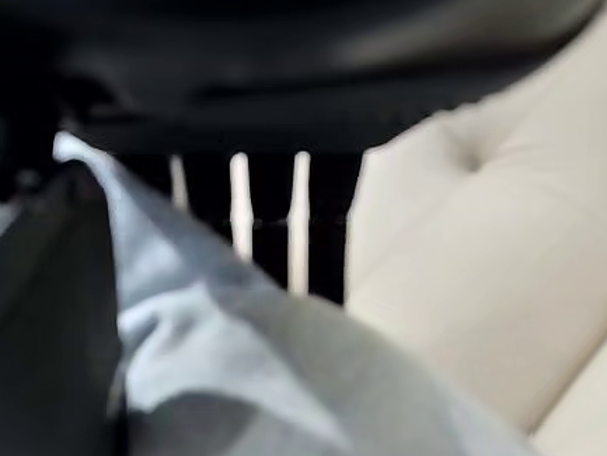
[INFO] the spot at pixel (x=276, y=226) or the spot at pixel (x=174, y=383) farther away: spot at pixel (x=276, y=226)
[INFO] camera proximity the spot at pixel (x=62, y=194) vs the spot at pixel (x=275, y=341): spot at pixel (x=62, y=194)
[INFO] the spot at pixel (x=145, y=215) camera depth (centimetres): 11.1
